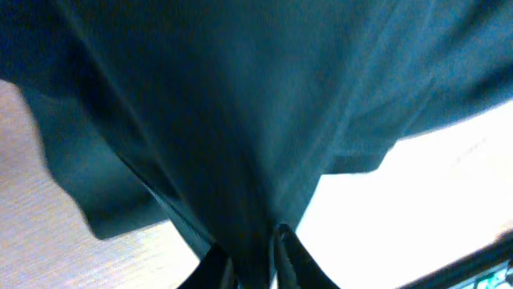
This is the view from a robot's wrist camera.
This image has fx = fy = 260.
1. Robot: what's my move to the black fabric at (246, 96) in my own frame, on all axes in inches? Digits only. Use signs: + is left and down and forward.
0.3, -1.2, 3.1
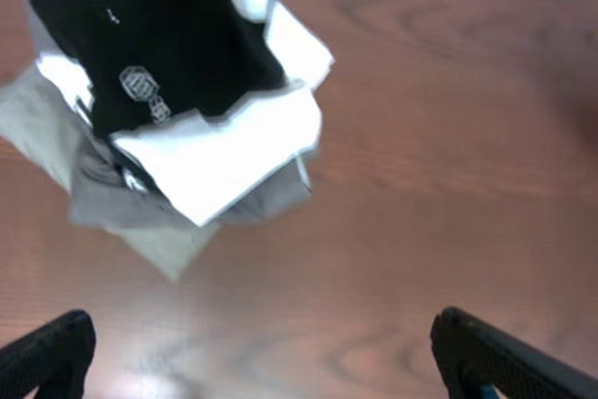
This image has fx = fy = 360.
2. Robot: what's my move to the black fabric at (198, 48) in my own frame, on all axes in inches? Digits only. Use signs: + is left and down and forward.
2.0, -2.2, 9.1
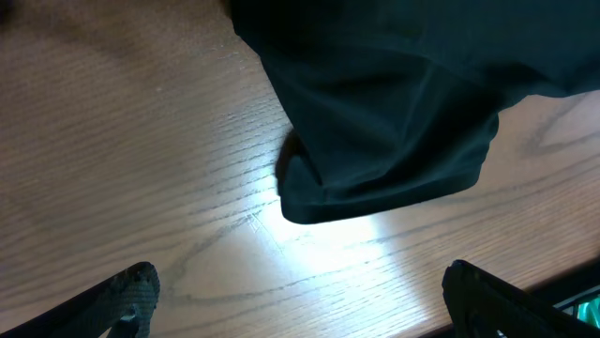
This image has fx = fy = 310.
3. Robot: what's my move to the black fabric at (397, 73) in my own frame, on all axes in inches? Digits only. Count left and down and forward as positive.
-2.3, -1.7, 4.7
